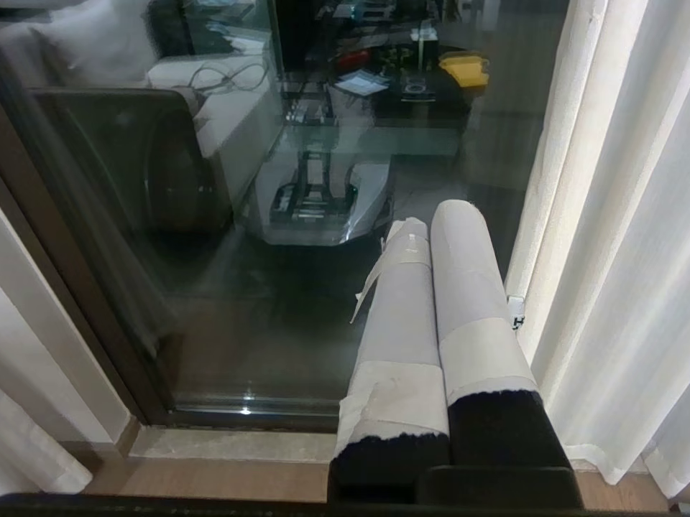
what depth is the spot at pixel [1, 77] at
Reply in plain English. From the look of it, the spot at pixel [1, 77] is 0.705 m from the camera.
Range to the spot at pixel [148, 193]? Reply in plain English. The spot at pixel [148, 193] appears at a camera distance of 0.826 m.
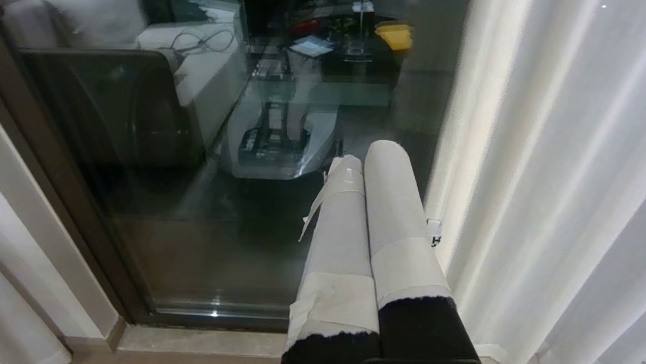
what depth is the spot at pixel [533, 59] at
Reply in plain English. From the look of it, the spot at pixel [533, 59] is 0.510 m from the camera.
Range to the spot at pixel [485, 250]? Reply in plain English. The spot at pixel [485, 250] appears at a camera distance of 0.725 m.
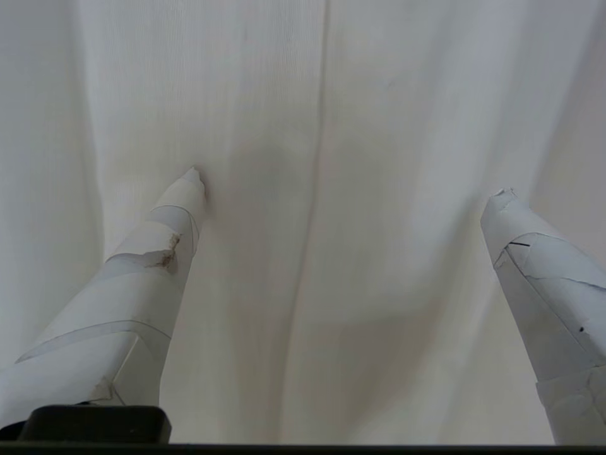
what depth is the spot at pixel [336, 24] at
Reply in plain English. From the look of it, the spot at pixel [336, 24] is 0.250 m from the camera.
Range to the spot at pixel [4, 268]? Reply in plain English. The spot at pixel [4, 268] appears at a camera distance of 0.267 m.
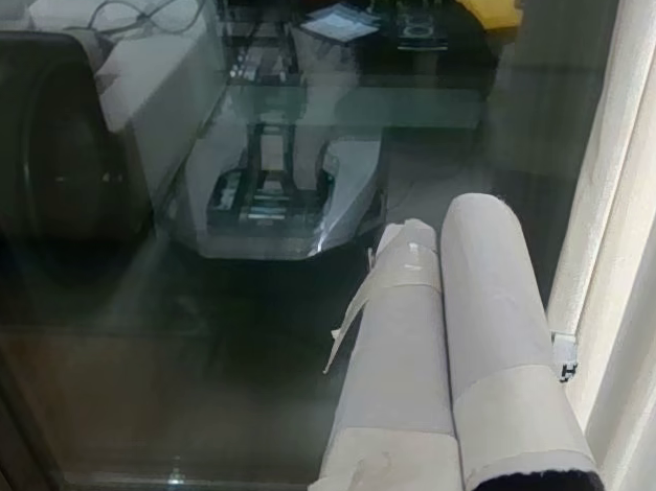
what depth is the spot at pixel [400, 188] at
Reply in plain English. From the look of it, the spot at pixel [400, 188] is 0.770 m from the camera.
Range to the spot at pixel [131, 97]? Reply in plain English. The spot at pixel [131, 97] appears at a camera distance of 0.738 m.
